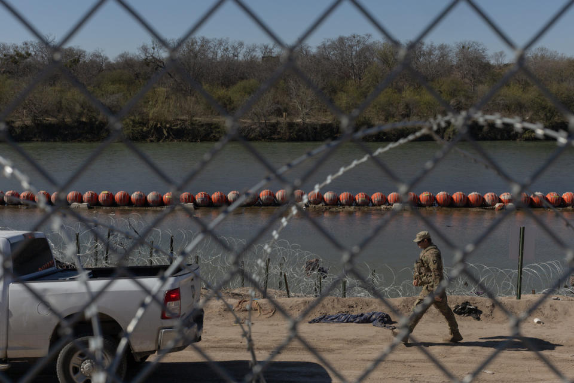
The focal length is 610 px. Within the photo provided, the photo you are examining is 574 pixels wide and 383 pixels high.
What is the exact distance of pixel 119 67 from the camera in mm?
63031

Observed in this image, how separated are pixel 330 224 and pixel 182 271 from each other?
15372 mm

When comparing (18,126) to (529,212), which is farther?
(18,126)

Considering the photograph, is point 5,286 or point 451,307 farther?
point 451,307

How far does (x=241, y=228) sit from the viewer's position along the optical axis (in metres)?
21.5

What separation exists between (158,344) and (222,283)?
4764 millimetres

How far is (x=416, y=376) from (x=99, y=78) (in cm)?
5808

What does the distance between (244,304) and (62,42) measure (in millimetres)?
9126

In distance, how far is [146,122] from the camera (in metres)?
55.0

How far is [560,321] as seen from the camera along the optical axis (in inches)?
382

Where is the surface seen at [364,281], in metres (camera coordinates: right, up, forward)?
(0.25, -0.29, 1.95)

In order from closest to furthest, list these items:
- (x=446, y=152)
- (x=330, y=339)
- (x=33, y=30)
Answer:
(x=33, y=30) → (x=446, y=152) → (x=330, y=339)

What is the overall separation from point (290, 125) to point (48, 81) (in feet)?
73.5

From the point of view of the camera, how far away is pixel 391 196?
25312 millimetres

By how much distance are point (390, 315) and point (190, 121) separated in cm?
4741

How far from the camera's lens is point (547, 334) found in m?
9.05

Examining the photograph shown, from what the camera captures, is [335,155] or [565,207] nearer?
[565,207]

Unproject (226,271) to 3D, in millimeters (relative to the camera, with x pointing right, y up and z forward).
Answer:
(-1253, -1677, 12711)

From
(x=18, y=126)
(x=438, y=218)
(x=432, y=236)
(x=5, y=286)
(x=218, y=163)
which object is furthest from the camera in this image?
(x=18, y=126)

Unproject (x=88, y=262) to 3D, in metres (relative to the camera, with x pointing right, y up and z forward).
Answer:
(-4.34, -1.55, 13.36)

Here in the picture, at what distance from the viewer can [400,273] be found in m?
14.6

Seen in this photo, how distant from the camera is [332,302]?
1038 cm

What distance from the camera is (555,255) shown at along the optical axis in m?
16.3
